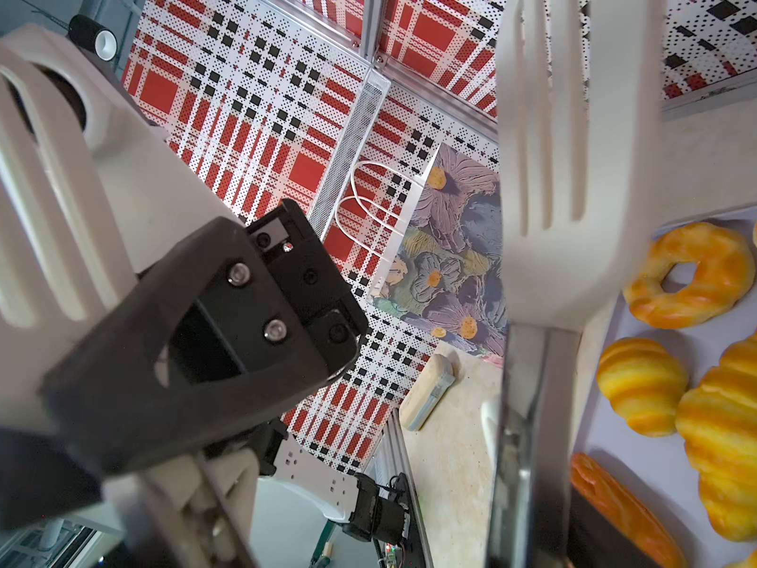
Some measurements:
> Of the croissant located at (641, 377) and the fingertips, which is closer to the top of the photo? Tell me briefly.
The croissant located at (641, 377) is closer to the top edge than the fingertips.
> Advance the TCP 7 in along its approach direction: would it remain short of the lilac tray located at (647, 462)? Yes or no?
no
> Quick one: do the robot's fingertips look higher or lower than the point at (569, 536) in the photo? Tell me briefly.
In the photo, the robot's fingertips appear higher than the point at (569, 536).
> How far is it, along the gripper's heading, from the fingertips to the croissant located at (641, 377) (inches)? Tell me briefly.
Approximately 6.1 in.
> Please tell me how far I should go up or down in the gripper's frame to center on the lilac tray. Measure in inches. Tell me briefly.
7.4 in down.
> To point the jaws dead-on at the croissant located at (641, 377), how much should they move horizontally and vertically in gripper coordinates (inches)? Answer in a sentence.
The gripper should go 10.0 in right and 4.7 in down.
